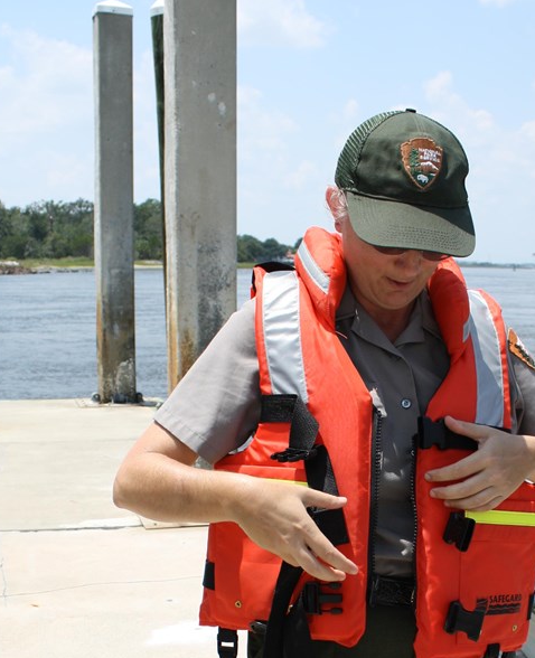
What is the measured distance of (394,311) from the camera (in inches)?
68.9

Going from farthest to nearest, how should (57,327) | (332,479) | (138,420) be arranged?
1. (57,327)
2. (138,420)
3. (332,479)

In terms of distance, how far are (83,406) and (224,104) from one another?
5.36 m

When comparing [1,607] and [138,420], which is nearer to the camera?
[1,607]

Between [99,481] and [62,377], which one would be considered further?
[62,377]

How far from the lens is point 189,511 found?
1.56 m

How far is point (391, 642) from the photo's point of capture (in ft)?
5.36

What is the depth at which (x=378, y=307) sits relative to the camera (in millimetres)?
1730

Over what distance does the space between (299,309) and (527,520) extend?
53 centimetres

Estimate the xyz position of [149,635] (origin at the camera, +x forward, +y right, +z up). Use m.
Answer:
(3.87, -0.46, -1.19)

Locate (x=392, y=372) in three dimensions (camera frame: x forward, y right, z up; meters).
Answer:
(1.70, 0.21, -0.07)

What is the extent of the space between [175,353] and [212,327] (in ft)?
0.84

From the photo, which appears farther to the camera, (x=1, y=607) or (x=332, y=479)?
(x=1, y=607)

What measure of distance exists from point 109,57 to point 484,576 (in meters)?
9.23

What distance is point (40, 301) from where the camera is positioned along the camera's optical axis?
46.9 meters

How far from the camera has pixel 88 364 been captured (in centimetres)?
2217

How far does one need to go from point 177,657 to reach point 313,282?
238cm

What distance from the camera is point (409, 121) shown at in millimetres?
1630

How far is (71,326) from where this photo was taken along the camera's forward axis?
105 feet

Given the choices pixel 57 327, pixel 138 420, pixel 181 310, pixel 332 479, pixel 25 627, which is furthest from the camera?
pixel 57 327

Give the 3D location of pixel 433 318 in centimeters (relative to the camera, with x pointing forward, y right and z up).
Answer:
(178, 30, 2)

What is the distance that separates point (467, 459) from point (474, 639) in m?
0.31

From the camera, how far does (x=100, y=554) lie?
16.0 ft
